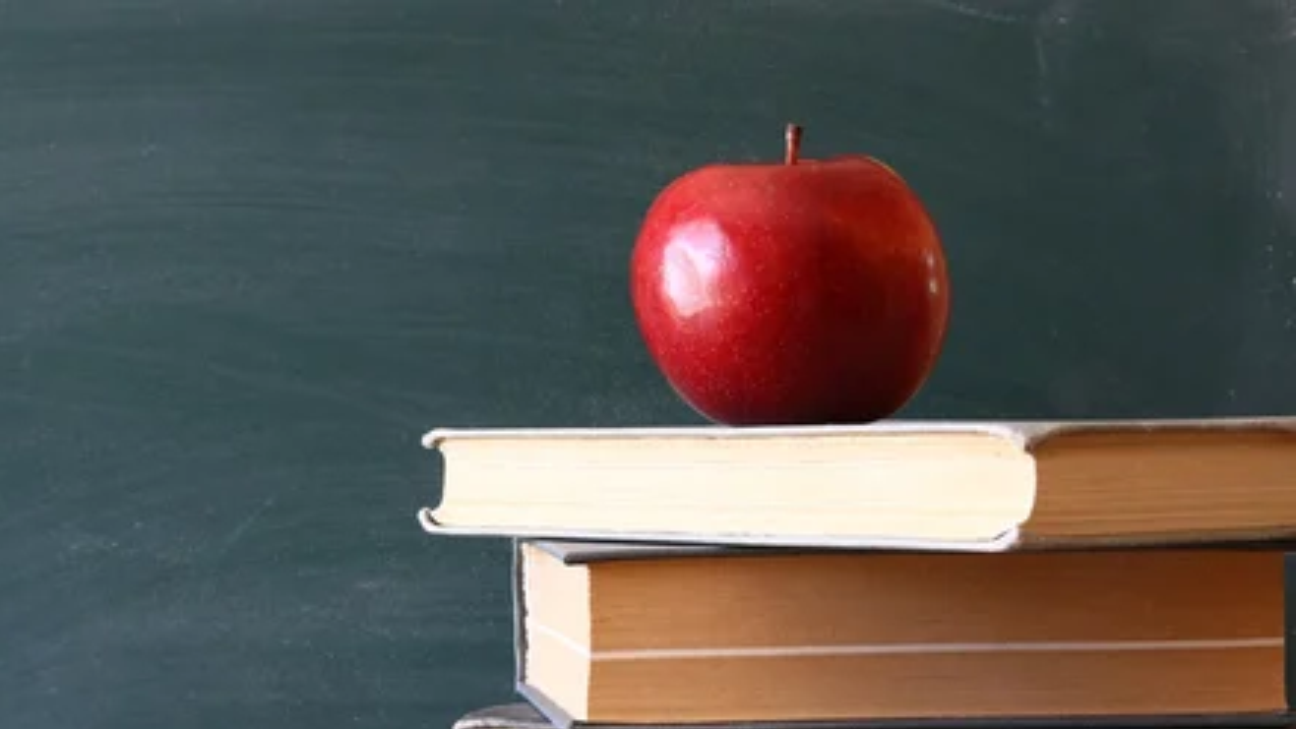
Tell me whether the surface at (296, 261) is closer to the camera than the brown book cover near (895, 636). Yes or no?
No.
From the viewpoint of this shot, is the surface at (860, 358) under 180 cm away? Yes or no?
Yes.
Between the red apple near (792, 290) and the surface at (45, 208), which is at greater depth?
The surface at (45, 208).
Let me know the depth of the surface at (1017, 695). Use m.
0.789 m.
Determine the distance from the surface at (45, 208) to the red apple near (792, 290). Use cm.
26.8 cm.
